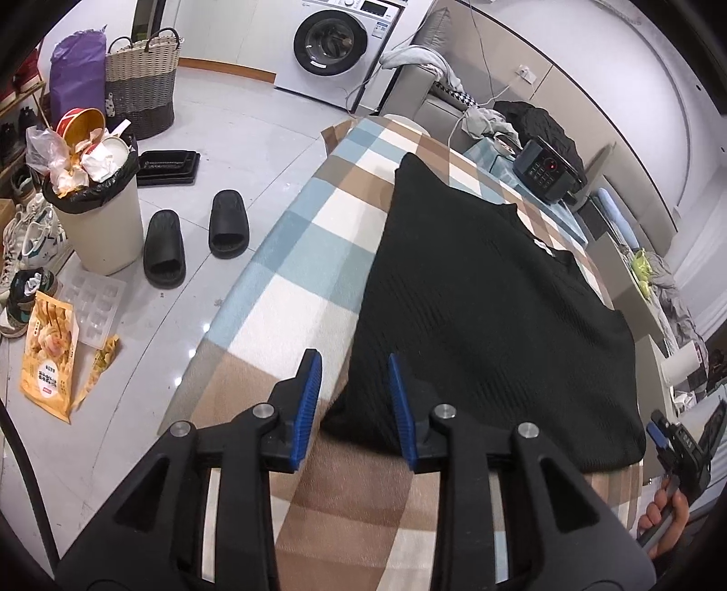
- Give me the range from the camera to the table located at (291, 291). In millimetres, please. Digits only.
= 214
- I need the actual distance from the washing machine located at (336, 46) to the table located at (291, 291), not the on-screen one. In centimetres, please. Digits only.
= 203.1
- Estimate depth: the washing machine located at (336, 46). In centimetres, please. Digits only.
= 141.7
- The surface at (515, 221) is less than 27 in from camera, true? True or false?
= True
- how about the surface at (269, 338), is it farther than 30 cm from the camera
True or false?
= False
